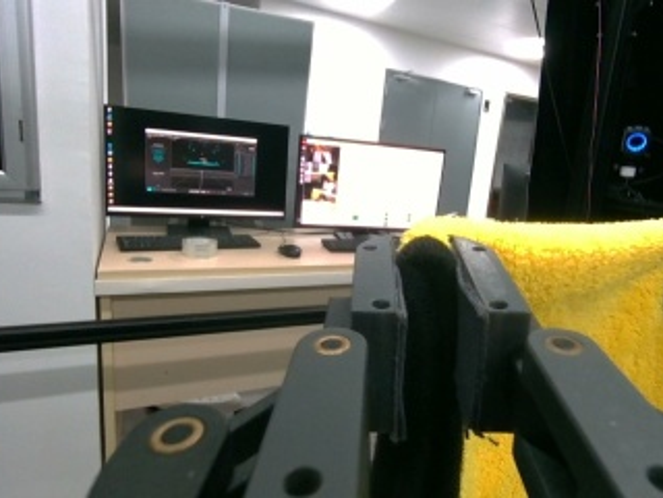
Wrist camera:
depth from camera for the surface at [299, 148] The depth is 1.70 metres.
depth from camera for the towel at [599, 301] The depth is 0.15 metres.
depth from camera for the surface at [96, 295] The depth is 1.20 metres.
